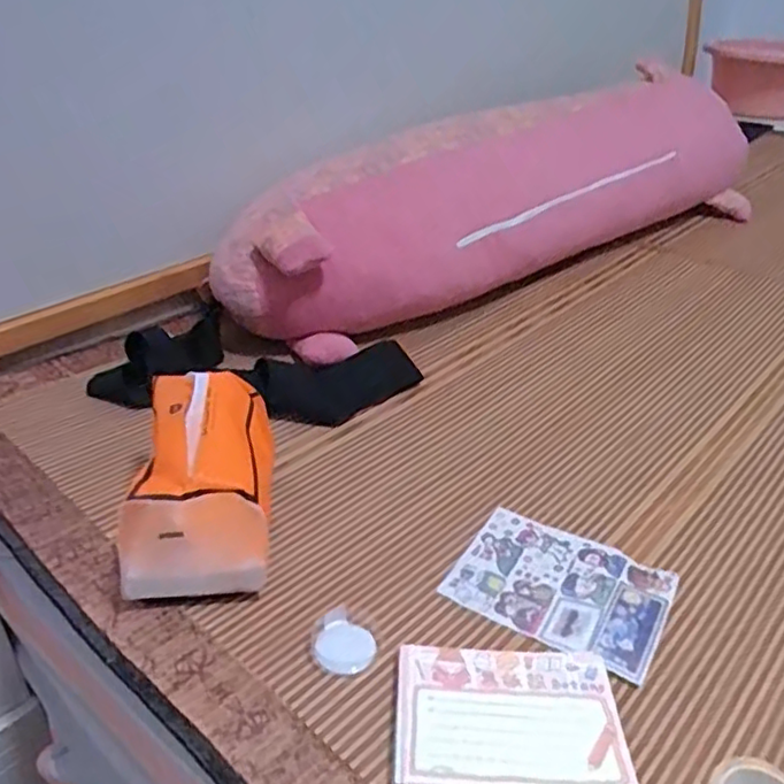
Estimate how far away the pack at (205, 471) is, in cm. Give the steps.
Endpoints: (202, 371), (189, 597)
Real span ~ 15.4 cm
Apparent span = sqrt((202 - 189)**2 + (597 - 371)**2) = 226 px
Focal length ~ 700 px
Distance from the camera = focal length * real span / apparent span = 700 * 15.4 / 226 = 47.7 cm
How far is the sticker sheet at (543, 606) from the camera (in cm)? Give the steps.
Endpoints: (466, 547), (662, 634)
Real span ~ 14.5 cm
Apparent span = sqrt((662 - 466)**2 + (634 - 547)**2) = 214 px
Distance from the camera = focal length * real span / apparent span = 700 * 14.5 / 214 = 47.4 cm
